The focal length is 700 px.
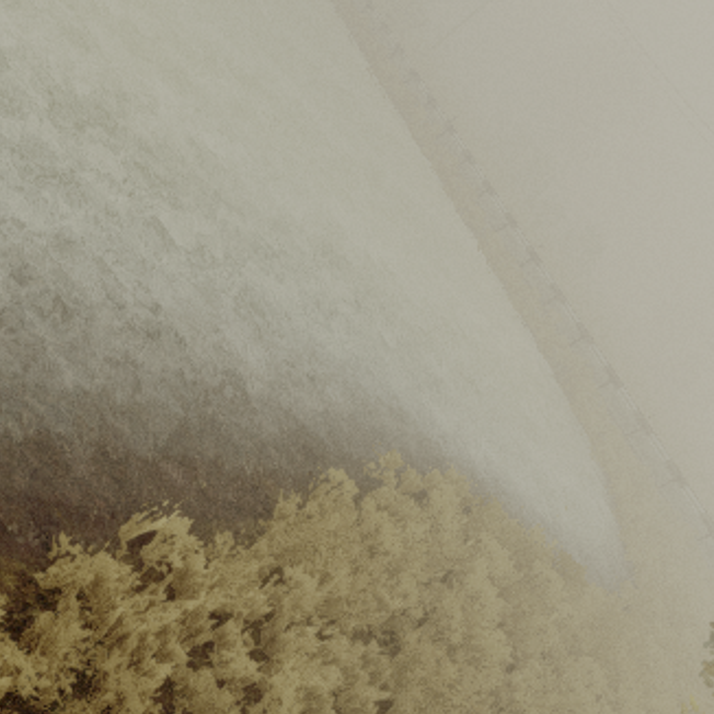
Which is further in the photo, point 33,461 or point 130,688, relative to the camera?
point 33,461

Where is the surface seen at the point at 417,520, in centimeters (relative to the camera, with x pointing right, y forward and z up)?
(71, 862, -195)

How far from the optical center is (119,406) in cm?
606

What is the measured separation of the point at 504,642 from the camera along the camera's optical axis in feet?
28.0

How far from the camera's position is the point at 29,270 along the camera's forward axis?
20.2 ft

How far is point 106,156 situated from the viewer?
334 inches

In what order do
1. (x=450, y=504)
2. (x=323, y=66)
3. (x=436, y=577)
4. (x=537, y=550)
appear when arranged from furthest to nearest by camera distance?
(x=323, y=66) > (x=537, y=550) > (x=450, y=504) > (x=436, y=577)

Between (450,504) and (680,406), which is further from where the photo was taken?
(680,406)

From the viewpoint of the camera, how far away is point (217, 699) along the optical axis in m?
4.78

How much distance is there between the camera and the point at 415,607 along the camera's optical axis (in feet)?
24.9

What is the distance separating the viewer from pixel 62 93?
8583mm

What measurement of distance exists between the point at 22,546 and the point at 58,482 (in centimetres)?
60

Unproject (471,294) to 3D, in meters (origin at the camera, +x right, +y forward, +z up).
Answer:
(3.53, 21.84, 1.99)

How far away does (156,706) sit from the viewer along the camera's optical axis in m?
4.32

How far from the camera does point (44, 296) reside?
6.11 meters

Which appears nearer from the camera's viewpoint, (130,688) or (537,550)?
(130,688)

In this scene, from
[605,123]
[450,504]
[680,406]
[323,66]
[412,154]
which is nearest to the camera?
[450,504]

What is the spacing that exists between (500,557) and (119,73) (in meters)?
8.90

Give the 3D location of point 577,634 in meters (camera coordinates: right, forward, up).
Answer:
(3.22, 10.69, -4.05)

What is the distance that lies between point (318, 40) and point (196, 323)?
2204cm

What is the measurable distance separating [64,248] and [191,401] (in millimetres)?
1961
